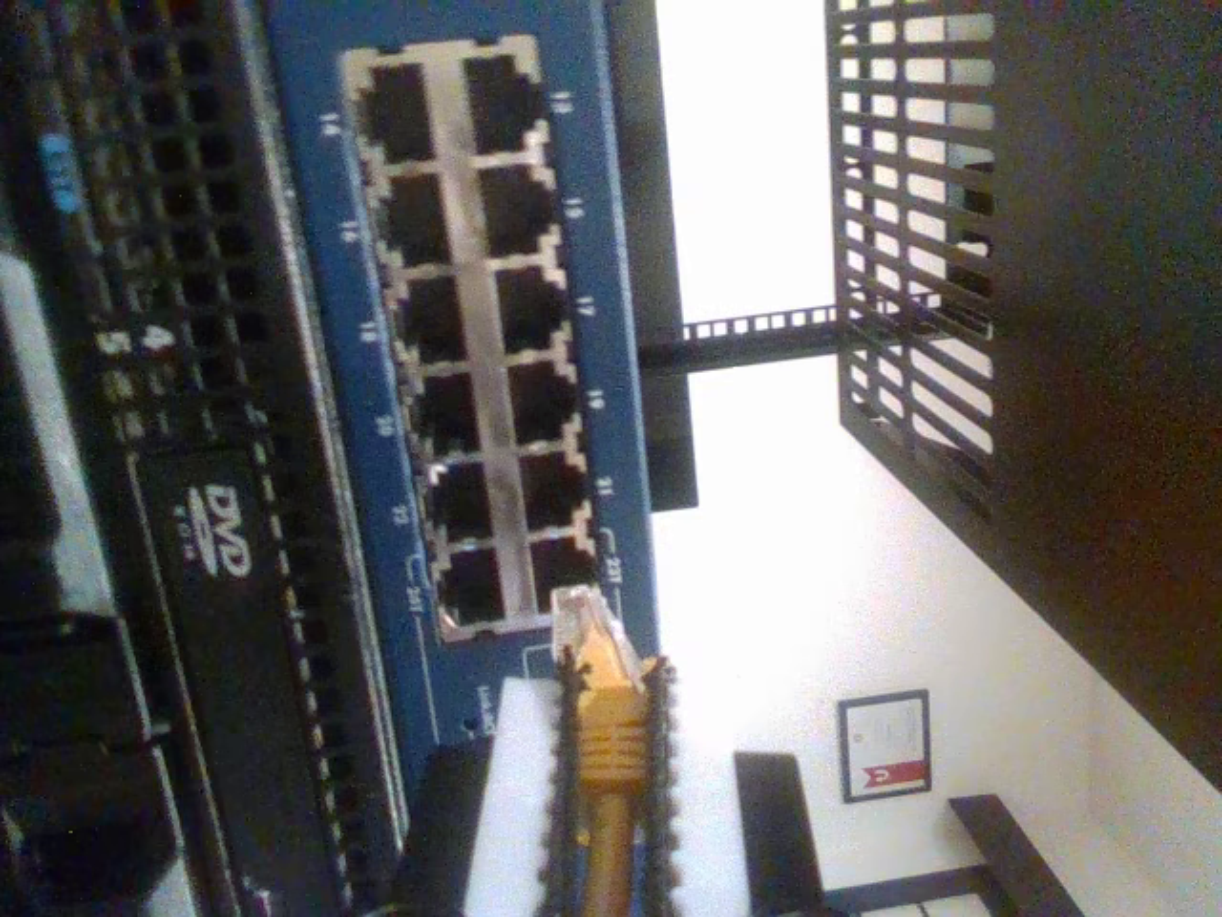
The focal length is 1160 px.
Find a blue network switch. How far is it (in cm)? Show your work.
Position in the image: (451, 134)
Opposite edges: (339, 394), (633, 339)
Apparent size = sqrt((633 - 339)^2 + (394 - 339)^2) = 299 px
True size: about 4.3 cm
Distance = focal length * true size / apparent size = 1160 * 4.3 / 299 = 16.7 cm
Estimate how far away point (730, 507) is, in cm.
246.5
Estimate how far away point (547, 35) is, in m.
0.155
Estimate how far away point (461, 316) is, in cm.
16.5
